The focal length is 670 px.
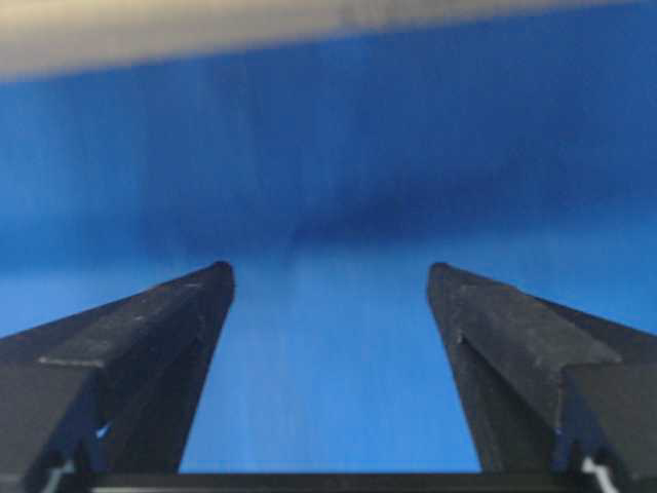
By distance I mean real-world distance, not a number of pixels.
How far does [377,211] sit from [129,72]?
0.07 m

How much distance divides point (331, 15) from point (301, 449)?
124mm

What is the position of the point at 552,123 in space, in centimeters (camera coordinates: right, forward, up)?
(6.1, 17.8, 3.5)

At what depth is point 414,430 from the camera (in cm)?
19.9

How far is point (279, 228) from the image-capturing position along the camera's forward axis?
0.606 ft

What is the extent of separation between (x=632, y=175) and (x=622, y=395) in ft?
0.38

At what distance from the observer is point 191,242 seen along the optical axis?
7.30 inches

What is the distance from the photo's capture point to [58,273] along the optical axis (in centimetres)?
18.7

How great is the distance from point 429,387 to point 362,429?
0.078ft

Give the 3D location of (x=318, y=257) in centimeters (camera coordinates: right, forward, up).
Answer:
(-0.2, 18.7, 0.0)

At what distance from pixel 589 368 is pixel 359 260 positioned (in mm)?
102

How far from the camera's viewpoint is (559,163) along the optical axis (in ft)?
0.59

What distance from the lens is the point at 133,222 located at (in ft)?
0.60

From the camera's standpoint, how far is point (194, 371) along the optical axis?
0.470 feet

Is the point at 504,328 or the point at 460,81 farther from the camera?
the point at 460,81

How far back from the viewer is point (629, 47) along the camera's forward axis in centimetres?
17.4

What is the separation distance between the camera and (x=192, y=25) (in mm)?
172

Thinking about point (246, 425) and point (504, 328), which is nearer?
point (504, 328)

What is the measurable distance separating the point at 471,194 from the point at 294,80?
57mm

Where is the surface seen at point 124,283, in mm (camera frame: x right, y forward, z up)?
(-56, 188, -8)
